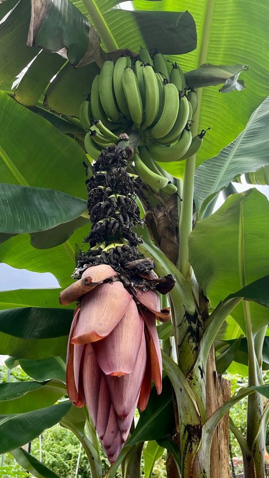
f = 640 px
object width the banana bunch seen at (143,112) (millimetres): 306
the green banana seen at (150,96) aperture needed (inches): 1.3
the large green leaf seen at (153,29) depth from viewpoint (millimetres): 1730
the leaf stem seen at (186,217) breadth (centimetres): 3.3
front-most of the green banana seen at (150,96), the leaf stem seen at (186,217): green banana
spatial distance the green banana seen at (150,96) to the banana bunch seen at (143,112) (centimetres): 4.6
